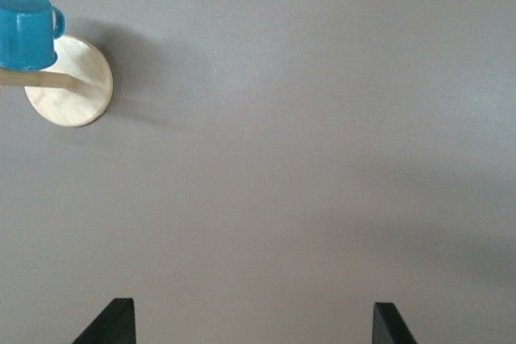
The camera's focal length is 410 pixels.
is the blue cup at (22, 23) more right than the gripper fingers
No
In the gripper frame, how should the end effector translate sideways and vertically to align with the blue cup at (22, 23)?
It's 269 mm left and 198 mm up.
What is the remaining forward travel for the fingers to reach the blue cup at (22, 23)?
287 mm or so.
